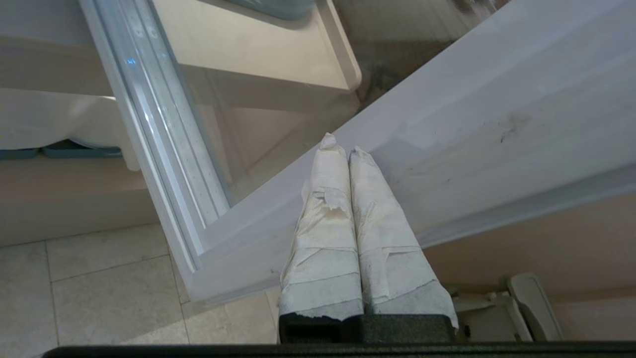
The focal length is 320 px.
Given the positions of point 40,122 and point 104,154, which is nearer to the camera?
point 40,122

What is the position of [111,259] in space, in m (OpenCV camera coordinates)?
(-0.673, 0.260, 1.025)

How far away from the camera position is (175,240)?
244 mm

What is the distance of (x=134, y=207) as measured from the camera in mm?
904

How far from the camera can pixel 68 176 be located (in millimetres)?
698

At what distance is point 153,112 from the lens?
0.262 m

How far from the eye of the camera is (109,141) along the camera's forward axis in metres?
0.691

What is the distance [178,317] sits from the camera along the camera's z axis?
1.096m

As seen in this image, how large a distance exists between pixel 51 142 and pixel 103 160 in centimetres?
12.7

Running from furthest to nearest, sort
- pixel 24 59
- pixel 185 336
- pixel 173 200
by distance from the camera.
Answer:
1. pixel 185 336
2. pixel 24 59
3. pixel 173 200

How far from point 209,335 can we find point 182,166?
3.575 ft

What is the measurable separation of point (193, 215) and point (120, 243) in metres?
1.008

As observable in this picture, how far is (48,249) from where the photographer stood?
934 millimetres

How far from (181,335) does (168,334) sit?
41 mm

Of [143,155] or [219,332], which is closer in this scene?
[143,155]

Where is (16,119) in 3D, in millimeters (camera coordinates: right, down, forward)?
(-523, -101, 549)

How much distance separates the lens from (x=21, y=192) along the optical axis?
64.0 cm
